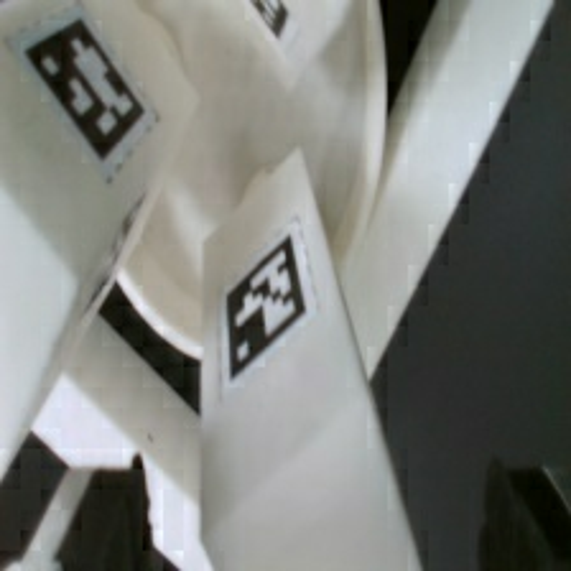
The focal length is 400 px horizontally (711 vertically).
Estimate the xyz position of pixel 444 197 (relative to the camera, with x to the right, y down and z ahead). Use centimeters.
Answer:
(5.1, -1.5, 13.2)

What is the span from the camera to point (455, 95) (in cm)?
12.5

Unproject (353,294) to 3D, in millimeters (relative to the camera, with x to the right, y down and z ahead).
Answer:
(22, 3, 139)

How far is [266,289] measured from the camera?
9.8 cm

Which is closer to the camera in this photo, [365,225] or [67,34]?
[67,34]

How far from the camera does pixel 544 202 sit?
0.537 feet

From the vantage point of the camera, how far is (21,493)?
0.635ft

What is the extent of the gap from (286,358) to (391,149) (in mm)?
72

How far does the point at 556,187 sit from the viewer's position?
16.2 centimetres

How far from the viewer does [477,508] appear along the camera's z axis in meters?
0.193

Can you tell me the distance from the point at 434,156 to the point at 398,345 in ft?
0.200

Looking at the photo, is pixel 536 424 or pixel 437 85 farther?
pixel 536 424

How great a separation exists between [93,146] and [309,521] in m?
0.063

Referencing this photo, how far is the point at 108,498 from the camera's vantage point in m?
0.073

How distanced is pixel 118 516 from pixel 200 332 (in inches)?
2.93

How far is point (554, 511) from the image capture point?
72mm

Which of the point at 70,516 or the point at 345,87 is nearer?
the point at 70,516

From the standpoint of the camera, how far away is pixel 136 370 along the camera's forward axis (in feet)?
0.558

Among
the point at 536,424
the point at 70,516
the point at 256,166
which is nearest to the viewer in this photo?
the point at 70,516

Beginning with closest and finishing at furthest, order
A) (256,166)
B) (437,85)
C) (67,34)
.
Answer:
(67,34) < (437,85) < (256,166)

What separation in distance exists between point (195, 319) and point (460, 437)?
0.406 feet

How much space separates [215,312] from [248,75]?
0.194 feet

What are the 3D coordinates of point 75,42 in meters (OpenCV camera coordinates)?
(-0.050, -0.032, 0.095)
